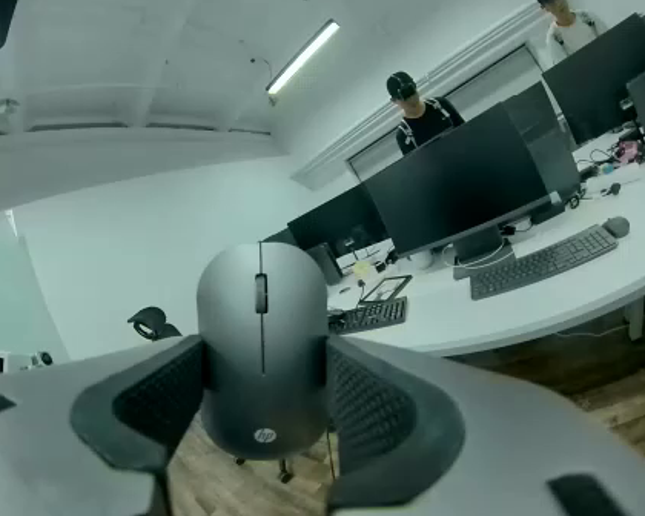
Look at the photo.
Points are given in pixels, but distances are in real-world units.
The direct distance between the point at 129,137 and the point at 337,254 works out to 2.8 metres.
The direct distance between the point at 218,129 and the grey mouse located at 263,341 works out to 4.1 metres.
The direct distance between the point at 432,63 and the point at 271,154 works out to 3.0 metres.
